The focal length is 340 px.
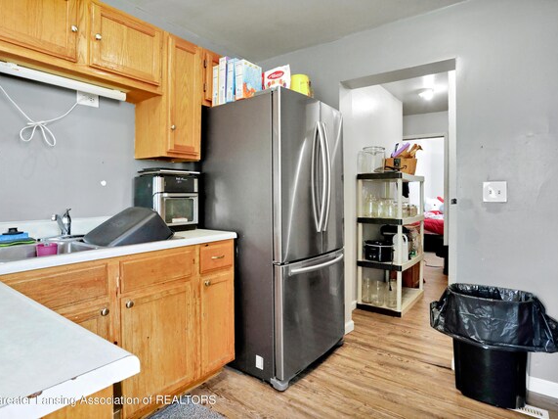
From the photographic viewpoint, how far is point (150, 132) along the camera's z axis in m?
2.29

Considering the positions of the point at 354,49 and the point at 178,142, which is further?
the point at 354,49

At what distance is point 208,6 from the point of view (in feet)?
7.57

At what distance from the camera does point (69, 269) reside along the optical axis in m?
1.44

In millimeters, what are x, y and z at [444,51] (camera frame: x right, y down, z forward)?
(1133, -1083, 2330)

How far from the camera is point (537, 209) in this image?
2034mm

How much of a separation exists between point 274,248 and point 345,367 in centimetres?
101

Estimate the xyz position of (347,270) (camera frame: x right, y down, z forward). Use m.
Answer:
(0.60, 0.54, 2.99)

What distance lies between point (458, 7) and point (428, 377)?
245 centimetres

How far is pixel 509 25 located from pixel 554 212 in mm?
1174

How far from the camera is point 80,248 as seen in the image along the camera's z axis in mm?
1798

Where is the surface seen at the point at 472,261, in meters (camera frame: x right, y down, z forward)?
(1.27, 0.34, 2.23)

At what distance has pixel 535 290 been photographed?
6.70 ft

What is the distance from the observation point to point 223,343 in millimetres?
2151

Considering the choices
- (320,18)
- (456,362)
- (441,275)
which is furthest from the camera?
(441,275)

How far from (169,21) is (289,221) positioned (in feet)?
5.81

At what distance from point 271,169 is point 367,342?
1675 millimetres

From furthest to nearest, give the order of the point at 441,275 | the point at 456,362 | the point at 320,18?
the point at 441,275 → the point at 320,18 → the point at 456,362

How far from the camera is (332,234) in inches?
99.6

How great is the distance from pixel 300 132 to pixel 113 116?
1.26 m

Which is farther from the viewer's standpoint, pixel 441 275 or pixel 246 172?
pixel 441 275

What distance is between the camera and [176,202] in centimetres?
231

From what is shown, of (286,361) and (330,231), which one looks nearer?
(286,361)
